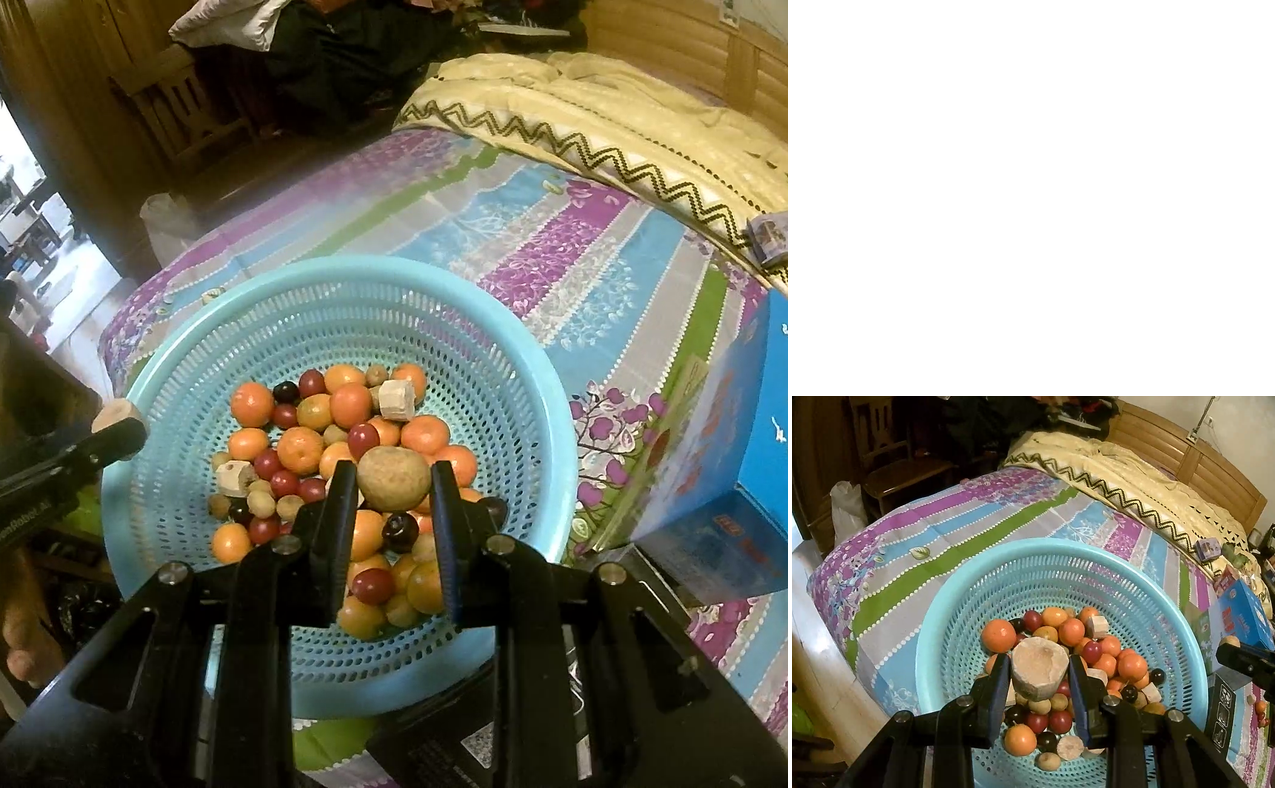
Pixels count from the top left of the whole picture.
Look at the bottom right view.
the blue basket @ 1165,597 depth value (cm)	28.2
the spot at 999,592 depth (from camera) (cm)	28.1
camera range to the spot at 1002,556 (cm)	25.9
